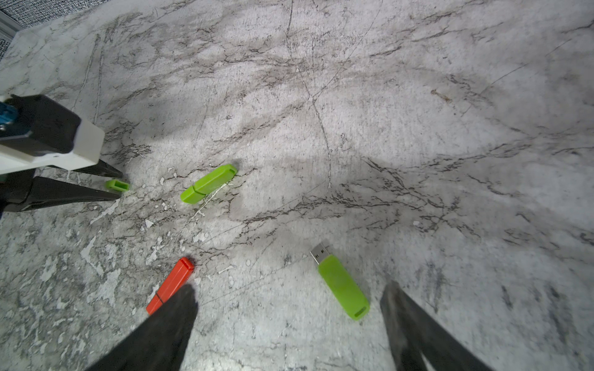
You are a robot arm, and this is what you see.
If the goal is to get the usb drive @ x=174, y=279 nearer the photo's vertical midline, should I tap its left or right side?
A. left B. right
A

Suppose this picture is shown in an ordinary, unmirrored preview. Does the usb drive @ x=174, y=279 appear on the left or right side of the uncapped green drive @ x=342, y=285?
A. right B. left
B

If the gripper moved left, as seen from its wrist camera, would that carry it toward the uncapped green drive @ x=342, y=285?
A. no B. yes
A

